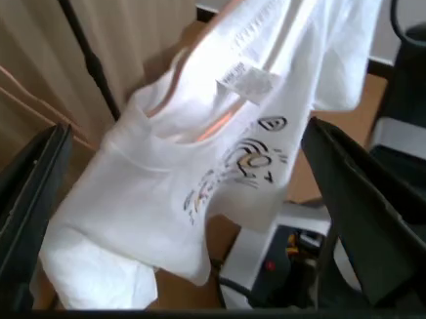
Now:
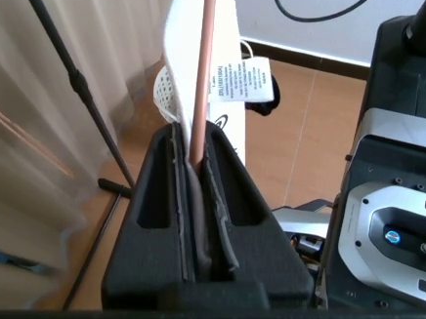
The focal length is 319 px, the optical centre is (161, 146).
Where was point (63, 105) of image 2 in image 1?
[78, 85]
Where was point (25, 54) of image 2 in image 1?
[45, 33]
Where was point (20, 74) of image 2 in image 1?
[38, 54]
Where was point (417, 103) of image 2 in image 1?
out of view
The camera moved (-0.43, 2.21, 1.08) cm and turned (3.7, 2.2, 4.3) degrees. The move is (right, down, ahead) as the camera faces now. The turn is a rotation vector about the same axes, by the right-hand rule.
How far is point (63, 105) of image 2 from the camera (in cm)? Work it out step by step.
Match in image 1: (78, 85)
Lens distortion: small
Without the rotation = (78, 85) rotated by (-3.7, -2.2, -4.3) degrees = (62, 112)
Parallax in y = 112 − 105 = 7 px, too small to triangulate
Depth ≈ 102.3 cm
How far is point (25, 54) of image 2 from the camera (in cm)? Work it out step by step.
Match in image 1: (45, 33)
Lens distortion: small
Without the rotation = (45, 33) rotated by (-3.7, -2.2, -4.3) degrees = (26, 64)
Parallax in y = 64 − 54 = 10 px
Pixels from centre = 64 − 146 = -82 px
Depth = (focal length × move down − pixels from centre × move ahead) ÷ parallax = (319 × 2.21 − (-82) × 1.08) ÷ 10 = (704.99 − (-88.56)) ÷ 10 = 793.55 ÷ 10 = 79.4 cm
